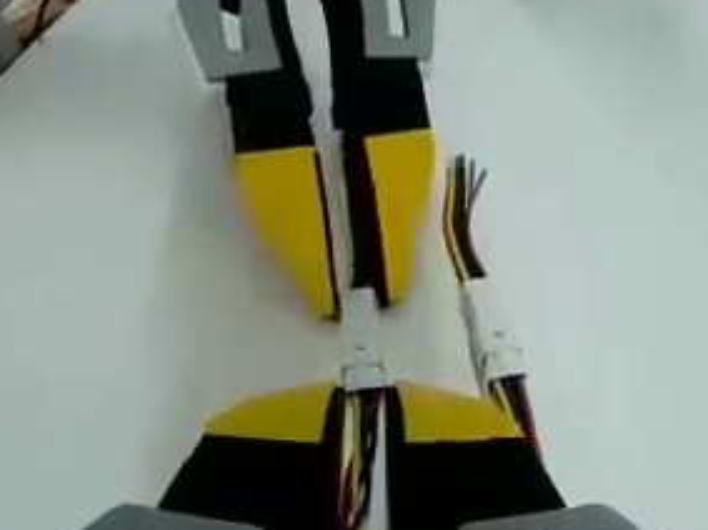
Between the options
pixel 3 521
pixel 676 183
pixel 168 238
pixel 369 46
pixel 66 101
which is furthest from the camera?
pixel 66 101

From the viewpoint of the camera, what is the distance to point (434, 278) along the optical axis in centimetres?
16.5

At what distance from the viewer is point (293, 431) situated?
0.099m

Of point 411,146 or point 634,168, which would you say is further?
point 634,168

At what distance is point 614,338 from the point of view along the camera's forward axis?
147 mm

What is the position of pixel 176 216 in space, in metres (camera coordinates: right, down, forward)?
(-0.064, -0.016, 0.182)

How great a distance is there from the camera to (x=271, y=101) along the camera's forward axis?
136 millimetres

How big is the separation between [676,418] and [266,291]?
128 mm

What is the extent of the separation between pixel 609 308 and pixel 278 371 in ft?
0.336

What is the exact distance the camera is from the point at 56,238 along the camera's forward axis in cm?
17.2

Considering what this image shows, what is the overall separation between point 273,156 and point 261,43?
3.3cm

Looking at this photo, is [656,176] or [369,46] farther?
[656,176]

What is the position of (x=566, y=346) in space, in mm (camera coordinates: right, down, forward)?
(62, 26, 147)

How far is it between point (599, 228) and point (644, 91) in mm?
129

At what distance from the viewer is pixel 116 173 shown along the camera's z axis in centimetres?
19.8

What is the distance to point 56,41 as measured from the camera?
0.955 ft

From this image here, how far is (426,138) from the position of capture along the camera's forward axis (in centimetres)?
14.5

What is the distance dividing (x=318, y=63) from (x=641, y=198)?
0.175m

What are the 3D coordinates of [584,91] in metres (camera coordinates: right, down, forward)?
(0.121, -0.087, 0.247)

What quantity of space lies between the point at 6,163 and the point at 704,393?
28.4cm

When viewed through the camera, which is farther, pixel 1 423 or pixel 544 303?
pixel 544 303

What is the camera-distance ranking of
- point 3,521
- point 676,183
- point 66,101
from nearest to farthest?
point 3,521 → point 676,183 → point 66,101

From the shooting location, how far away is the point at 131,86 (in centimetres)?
24.6
